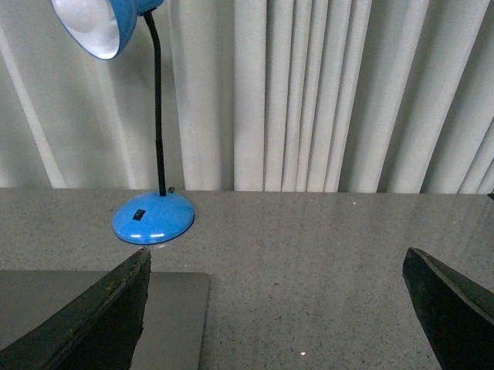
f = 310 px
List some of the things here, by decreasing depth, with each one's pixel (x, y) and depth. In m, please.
white curtain: [319, 95]; 0.533 m
dark gray mat: [174, 317]; 0.371 m
blue desk lamp: [103, 28]; 0.357 m

